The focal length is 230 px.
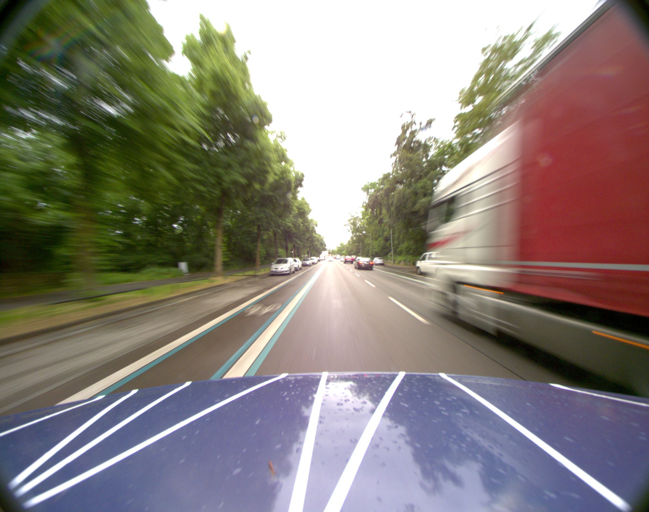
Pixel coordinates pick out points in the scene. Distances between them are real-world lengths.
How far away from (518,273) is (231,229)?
106 feet

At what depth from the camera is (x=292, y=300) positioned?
345 inches

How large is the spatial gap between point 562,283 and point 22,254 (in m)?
18.4

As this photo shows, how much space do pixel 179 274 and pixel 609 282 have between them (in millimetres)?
20927

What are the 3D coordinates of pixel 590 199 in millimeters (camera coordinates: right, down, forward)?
(2696, -597, 2320)

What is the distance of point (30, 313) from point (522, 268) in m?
11.4

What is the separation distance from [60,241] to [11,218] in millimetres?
2555

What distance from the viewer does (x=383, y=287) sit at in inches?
443

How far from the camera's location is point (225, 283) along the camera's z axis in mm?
13537

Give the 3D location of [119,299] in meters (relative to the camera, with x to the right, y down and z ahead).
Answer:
(-7.23, 1.45, 7.99)

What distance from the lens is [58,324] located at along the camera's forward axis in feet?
17.6

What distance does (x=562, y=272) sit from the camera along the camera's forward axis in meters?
2.74

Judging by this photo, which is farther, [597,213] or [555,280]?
[555,280]

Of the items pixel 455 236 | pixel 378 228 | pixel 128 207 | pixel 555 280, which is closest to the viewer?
pixel 555 280

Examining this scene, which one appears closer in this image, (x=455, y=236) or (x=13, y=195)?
(x=455, y=236)

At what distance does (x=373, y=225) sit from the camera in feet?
249

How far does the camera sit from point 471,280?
428cm

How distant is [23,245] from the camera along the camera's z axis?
379 inches

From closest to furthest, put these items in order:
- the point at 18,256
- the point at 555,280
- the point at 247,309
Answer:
1. the point at 555,280
2. the point at 247,309
3. the point at 18,256

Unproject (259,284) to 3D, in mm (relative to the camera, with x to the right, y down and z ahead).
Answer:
(-4253, 1672, 14542)

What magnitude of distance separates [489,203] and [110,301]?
1077cm

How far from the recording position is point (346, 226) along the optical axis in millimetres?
79803

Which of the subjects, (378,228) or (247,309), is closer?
(247,309)
